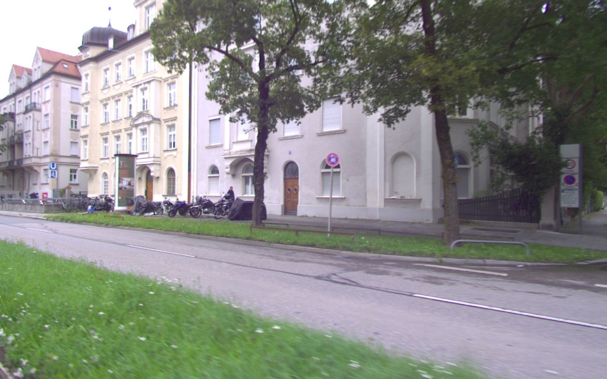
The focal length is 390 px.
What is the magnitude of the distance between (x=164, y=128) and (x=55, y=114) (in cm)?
2638

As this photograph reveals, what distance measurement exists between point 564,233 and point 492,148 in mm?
4137

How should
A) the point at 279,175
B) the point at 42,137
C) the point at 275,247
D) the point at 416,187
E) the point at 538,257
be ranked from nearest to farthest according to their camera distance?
the point at 538,257, the point at 275,247, the point at 416,187, the point at 279,175, the point at 42,137

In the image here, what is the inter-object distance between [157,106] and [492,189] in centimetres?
2699

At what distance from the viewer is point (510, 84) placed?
1042 centimetres

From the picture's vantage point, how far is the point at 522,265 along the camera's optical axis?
920 cm

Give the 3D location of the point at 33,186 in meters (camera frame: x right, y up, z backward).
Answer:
(-37.98, 0.40, -52.50)

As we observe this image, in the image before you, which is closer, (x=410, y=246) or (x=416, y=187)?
(x=410, y=246)

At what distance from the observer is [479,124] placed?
57.3ft

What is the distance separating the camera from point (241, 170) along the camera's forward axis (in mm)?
27147

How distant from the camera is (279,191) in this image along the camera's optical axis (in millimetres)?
24943

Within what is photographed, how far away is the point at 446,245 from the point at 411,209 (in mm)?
8057

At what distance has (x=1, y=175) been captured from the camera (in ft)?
205

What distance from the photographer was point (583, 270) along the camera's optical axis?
32.3 feet

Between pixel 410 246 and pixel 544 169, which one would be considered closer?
pixel 410 246

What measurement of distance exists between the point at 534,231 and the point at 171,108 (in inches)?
1070

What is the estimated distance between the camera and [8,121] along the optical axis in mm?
57577

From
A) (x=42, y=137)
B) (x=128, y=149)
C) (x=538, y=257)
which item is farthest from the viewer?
(x=42, y=137)

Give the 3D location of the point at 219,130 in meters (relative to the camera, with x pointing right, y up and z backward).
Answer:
(-6.32, 4.33, -28.80)

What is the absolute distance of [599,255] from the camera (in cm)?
1010

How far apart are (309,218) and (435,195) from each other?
7.33 metres

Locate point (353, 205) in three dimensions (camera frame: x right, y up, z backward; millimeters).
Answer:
(2680, -880, -21636)
